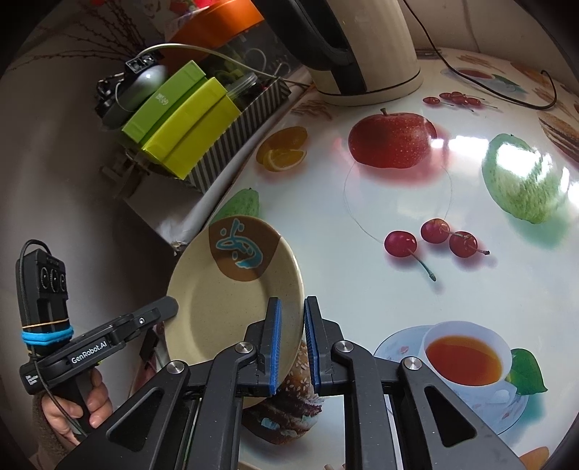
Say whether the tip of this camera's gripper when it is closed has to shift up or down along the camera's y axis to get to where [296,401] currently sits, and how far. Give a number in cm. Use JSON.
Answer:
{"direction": "down", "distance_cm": 6.1}

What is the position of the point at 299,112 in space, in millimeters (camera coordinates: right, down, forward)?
(13, -174, 253)

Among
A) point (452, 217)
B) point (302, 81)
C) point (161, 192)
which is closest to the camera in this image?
point (452, 217)

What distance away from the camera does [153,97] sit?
0.223m

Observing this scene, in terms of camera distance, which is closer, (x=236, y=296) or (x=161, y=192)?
(x=236, y=296)

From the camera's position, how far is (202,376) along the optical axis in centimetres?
6.3

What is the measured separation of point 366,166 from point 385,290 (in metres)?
0.101

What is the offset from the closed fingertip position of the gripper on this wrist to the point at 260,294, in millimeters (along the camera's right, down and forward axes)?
(-21, -3, 17)

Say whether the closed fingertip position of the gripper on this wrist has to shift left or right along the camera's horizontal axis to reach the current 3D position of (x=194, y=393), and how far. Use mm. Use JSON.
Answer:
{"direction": "left", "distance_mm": 33}

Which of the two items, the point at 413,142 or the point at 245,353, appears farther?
the point at 413,142

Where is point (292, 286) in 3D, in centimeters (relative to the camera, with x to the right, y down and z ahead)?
(0.2, 2.3, 12.7)

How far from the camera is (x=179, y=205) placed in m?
0.309

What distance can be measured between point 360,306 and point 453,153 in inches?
5.48

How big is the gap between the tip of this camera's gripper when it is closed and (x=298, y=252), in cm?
4.6

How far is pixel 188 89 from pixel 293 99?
171 mm

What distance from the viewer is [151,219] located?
364mm

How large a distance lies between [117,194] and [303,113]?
2.198 ft

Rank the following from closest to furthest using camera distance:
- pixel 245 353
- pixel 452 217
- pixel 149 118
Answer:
pixel 245 353
pixel 452 217
pixel 149 118

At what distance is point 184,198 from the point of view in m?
0.309

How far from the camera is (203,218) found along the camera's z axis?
0.279 metres

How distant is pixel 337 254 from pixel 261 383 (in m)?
0.101

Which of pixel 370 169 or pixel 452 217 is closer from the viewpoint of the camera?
pixel 452 217

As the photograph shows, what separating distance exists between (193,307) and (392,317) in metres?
0.159

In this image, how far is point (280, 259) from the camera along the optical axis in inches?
5.50

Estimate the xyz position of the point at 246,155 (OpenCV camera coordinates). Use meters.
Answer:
(-0.061, -0.129, 0.295)

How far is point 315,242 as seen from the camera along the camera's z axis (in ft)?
0.518

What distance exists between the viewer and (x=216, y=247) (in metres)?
0.183
